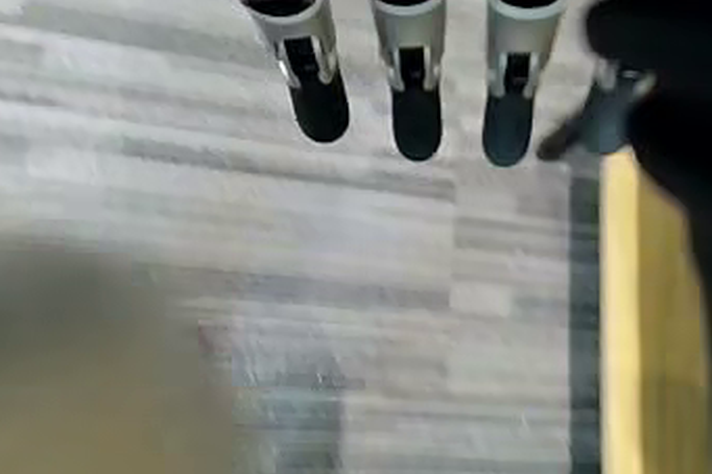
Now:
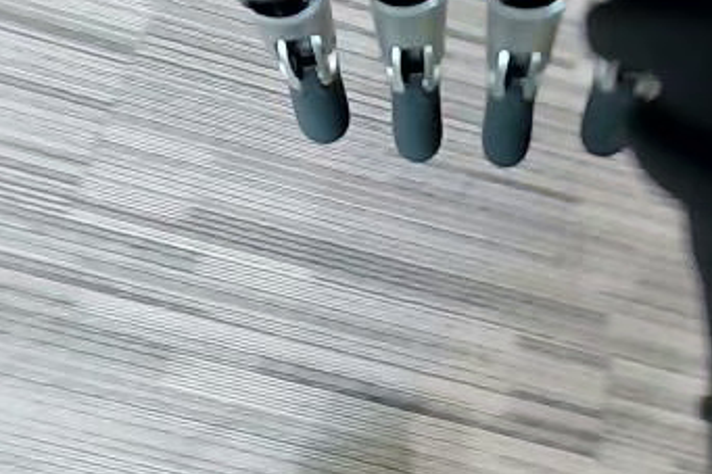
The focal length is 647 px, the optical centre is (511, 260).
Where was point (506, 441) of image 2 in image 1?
[374, 196]
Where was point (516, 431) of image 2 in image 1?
[382, 187]
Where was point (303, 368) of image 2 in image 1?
[165, 145]
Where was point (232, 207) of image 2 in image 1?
out of view
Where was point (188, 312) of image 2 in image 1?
[34, 100]
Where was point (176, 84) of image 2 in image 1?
out of view
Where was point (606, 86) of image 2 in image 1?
on the gripper
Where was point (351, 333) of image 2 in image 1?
[208, 110]
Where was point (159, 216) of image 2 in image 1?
out of view
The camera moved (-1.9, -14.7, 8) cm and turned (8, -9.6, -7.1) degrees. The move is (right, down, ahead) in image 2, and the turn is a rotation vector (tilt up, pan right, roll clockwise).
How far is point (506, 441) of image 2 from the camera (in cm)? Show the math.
In image 1: (374, 196)
Lens distortion: small
With the camera's turn undone = (374, 196) rotated by (-8, 9.6, 7.1) degrees = (488, 278)
Disparity in y = 278 − 441 = -163 px
Pixels from centre = 278 − 260 = 18 px
Depth = (focal length × move down − pixels from centre × move ahead) / disparity = (647 × (-14.7) − 18 × 8) / (-163) = (-9510.9 − 144) / (-163) = -9654.9 / (-163) = 59.2 cm
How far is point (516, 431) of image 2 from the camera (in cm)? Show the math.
In image 1: (382, 187)
Lens distortion: small
With the camera's turn undone = (382, 187) rotated by (-8, 9.6, 7.1) degrees = (497, 270)
Disparity in y = 270 − 431 = -161 px
Pixels from centre = 270 − 260 = 10 px
Depth = (focal length × move down − pixels from centre × move ahead) / disparity = (647 × (-14.7) − 10 × 8) / (-161) = (-9510.9 − 80) / (-161) = -9590.9 / (-161) = 59.6 cm
